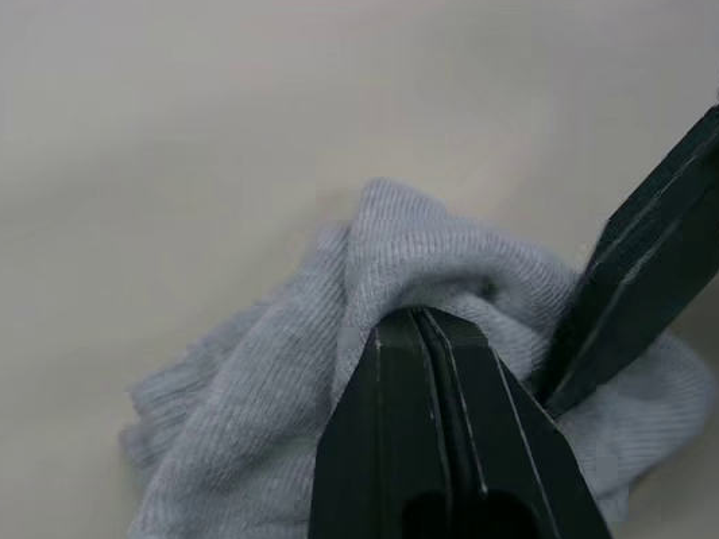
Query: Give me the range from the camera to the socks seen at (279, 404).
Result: Around 8.6 centimetres.
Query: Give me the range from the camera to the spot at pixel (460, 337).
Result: Around 7.8 centimetres.
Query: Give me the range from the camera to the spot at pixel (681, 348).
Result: Around 10.7 centimetres.
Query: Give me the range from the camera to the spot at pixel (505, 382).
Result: Around 6.9 centimetres.
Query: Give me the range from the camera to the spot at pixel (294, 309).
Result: Around 9.3 centimetres.
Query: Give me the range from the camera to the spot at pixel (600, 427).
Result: Around 10.1 centimetres.
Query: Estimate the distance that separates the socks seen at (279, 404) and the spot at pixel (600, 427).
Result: Around 6.2 centimetres.
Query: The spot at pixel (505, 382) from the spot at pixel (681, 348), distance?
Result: Around 6.0 centimetres.
